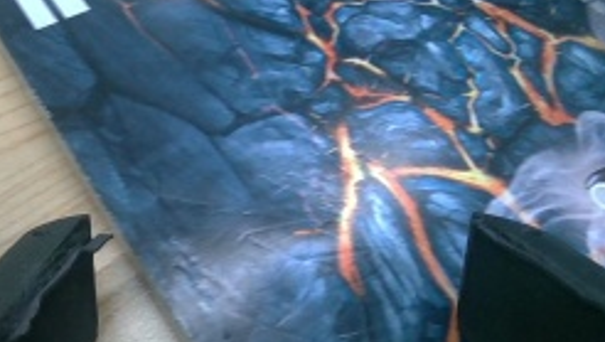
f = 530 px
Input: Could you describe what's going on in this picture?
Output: A flat, printed item with dark blue, rock-like artwork and glowing orange cracks lies on a light wood-grain surface. Two dark gripper fingers reach in from the lower left and lower right. The printed surface looks a little shiny and scuffed.
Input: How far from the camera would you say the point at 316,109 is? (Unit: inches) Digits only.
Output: 5.0
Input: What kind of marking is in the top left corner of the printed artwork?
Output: Two white parallel bars
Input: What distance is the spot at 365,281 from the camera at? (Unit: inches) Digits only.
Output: 4.2
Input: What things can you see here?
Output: A printed flat item, a wood-grain surface, two dark gripper fingers
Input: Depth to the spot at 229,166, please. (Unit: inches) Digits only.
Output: 4.5
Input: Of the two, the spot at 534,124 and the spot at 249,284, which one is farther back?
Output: spot at 534,124
